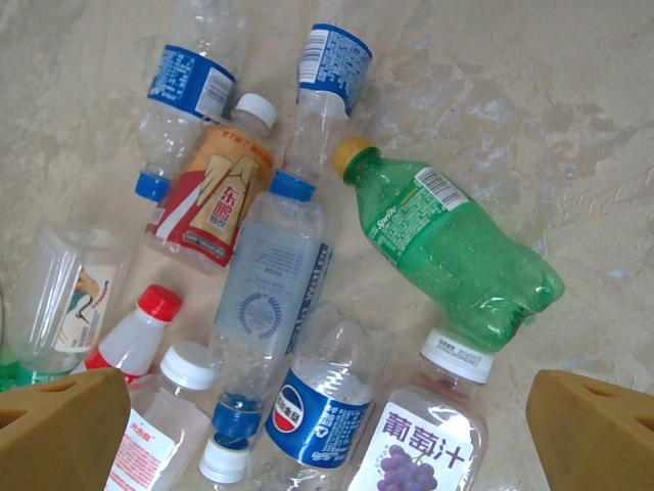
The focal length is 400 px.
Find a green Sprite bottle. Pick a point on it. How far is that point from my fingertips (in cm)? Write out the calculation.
Where the fingertips would meet: pixel (327, 388), depth ≈ 9.4 cm
Green Sprite bottle: pixel (460, 257), depth ≈ 21.5 cm
Ahead = object depth − fingertip depth = 21.5 − 9.4 = 12.1 cm
Right of the fingertips ≈ 7.2 cm
Down from the fingertips ≈ -2.6 cm
Distance = √(ahead² + right² + down²) = √(12.1² + 7.2² + (-2.6)²) = 14.3 cm
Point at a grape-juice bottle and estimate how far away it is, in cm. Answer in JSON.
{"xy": [414, 450], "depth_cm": 23.0}
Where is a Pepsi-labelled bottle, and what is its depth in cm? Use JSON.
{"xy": [312, 410], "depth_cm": 23.1}
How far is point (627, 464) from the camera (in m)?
0.064
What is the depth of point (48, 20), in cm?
41.0
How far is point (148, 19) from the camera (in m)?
0.372
